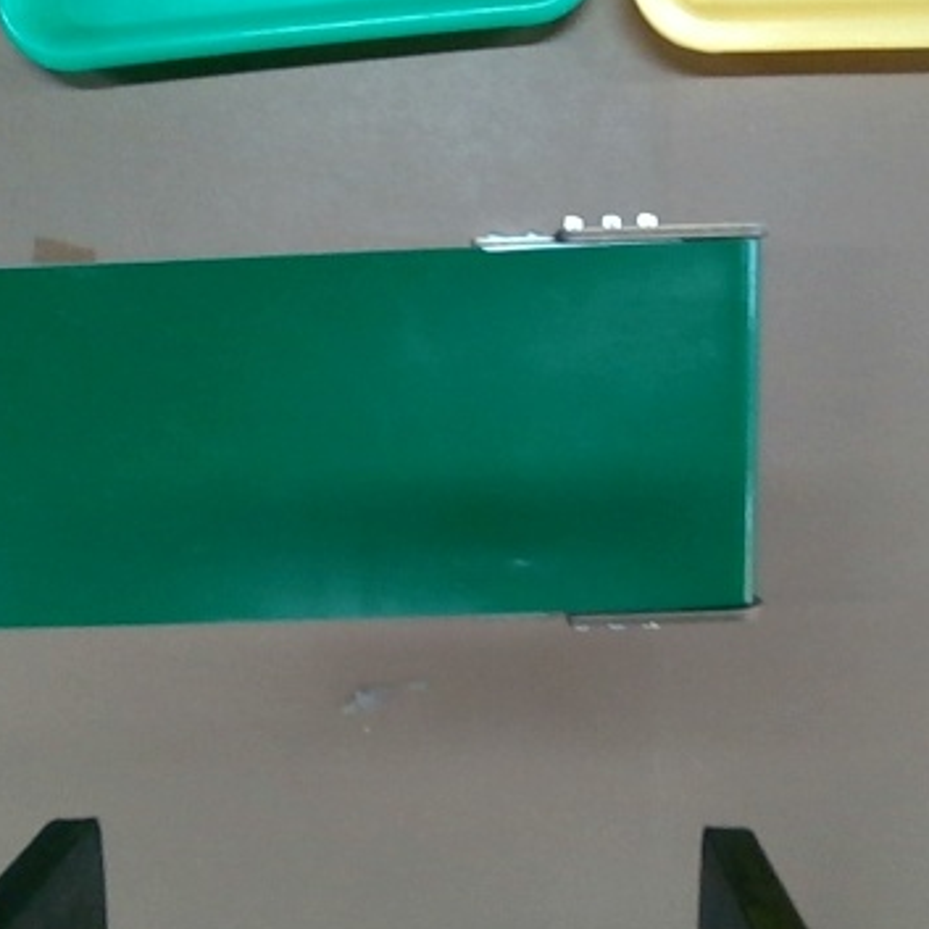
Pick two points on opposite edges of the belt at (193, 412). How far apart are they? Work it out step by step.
Actual size ≈ 14.6 cm
Opposite edges: (190, 263), (199, 623)
Size in the image = √((199 − 190)² + (623 − 263)²) = 360 px
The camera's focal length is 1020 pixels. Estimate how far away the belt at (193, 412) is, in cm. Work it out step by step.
Depth = focal length × actual size / size in the image = 1020 × 14.6 / 360 = 41.4 cm
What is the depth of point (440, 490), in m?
0.409
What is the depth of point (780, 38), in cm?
41.6
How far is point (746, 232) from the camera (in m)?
0.388
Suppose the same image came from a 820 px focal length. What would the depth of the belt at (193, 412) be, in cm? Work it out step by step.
Depth = focal length × actual size / size in the image = 820 × 14.6 / 360 = 33.3 cm
